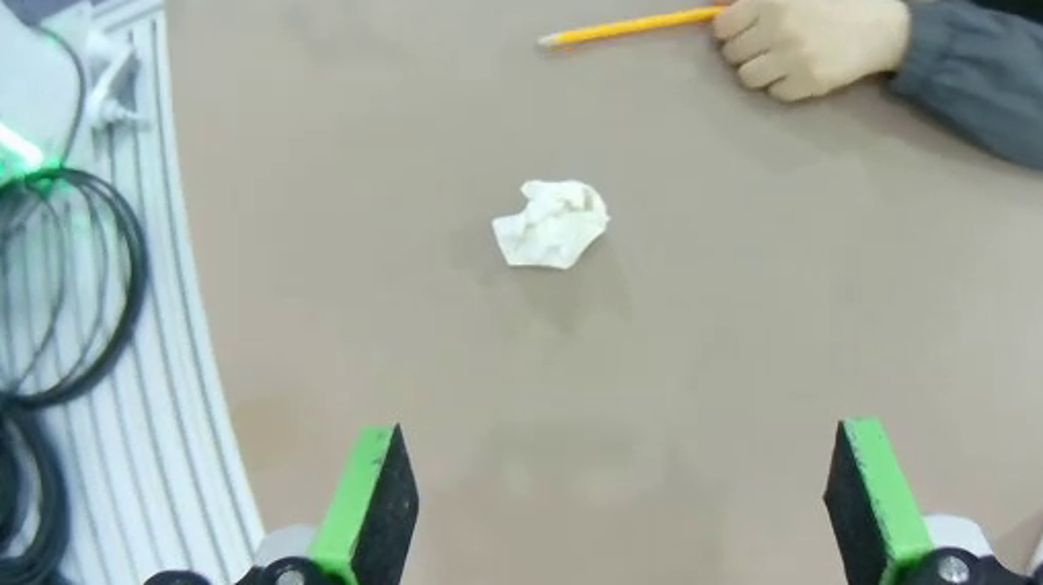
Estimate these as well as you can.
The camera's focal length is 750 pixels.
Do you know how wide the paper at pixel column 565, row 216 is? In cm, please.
6.5 centimetres
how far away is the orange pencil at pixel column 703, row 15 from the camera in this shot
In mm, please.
518 millimetres
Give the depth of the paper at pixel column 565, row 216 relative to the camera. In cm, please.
42.7 centimetres
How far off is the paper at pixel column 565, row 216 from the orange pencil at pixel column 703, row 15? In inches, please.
7.6 inches
